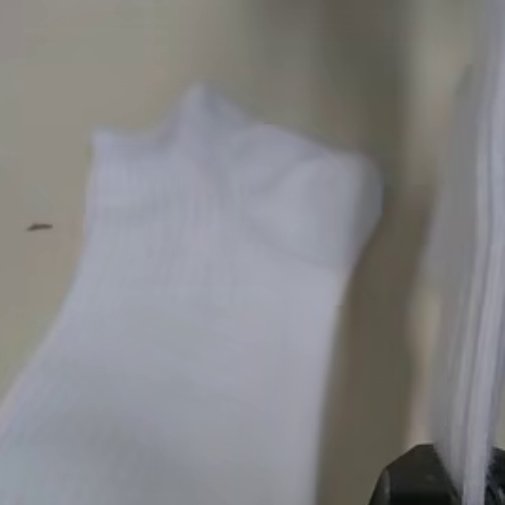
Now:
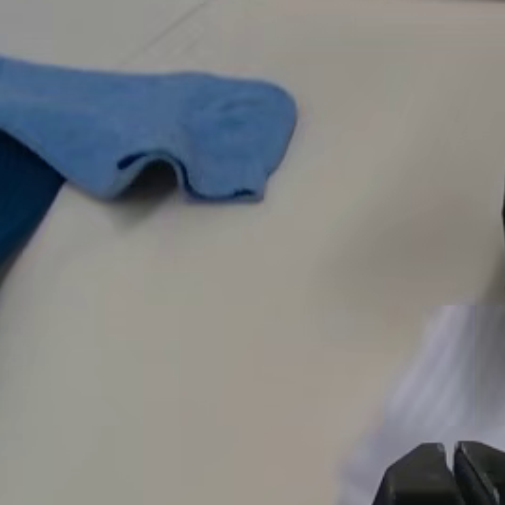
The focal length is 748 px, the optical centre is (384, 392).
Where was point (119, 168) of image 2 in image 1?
out of view
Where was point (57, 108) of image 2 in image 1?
out of view
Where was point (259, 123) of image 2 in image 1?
out of view
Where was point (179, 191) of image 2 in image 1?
out of view
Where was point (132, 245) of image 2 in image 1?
out of view
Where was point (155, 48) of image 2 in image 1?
out of view
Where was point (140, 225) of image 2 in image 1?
out of view
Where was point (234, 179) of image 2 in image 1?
out of view
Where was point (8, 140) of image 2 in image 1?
out of view
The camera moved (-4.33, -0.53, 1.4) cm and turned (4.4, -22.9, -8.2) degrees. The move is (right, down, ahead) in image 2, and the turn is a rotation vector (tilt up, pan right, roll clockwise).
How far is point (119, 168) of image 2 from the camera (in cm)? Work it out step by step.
Match in image 1: out of view, so can't triangulate
Depth by eye ≈ 25.3 cm
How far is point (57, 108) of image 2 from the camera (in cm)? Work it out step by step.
Match in image 1: out of view, so can't triangulate
Depth by eye ≈ 30.3 cm
